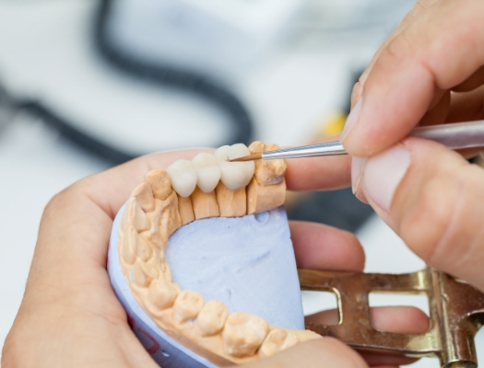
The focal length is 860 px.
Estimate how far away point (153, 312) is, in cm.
20.2
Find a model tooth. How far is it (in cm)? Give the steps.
Pixel: (234, 168)
Opposite edges: (229, 145), (240, 187)
Apparent size = √((240 - 229)² + (187 - 145)²) = 43 px
Real size ≈ 1.2 cm
Distance from the camera = focal length × real size / apparent size = 860 × 1.2 / 43 = 24.0 cm
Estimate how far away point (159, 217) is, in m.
0.219
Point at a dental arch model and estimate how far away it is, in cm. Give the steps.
Pixel: (185, 208)
Opposite edges: (194, 158), (211, 361)
Apparent size = √((211 - 194)² + (361 - 158)²) = 204 px
Real size ≈ 5.0 cm
Distance from the camera = focal length × real size / apparent size = 860 × 5.0 / 204 = 21.1 cm
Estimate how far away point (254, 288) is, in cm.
22.3
